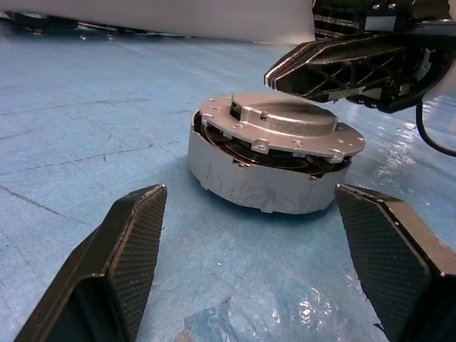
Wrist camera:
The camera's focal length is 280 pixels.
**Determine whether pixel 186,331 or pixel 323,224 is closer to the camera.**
pixel 186,331

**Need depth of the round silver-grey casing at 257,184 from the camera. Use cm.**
approx. 13.3 centimetres

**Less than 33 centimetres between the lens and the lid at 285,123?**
yes

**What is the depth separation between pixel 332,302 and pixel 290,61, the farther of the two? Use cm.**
approx. 2.5 centimetres

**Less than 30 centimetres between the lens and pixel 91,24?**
no

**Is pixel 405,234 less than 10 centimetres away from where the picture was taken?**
yes

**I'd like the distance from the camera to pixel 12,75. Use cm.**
approx. 26.3 centimetres

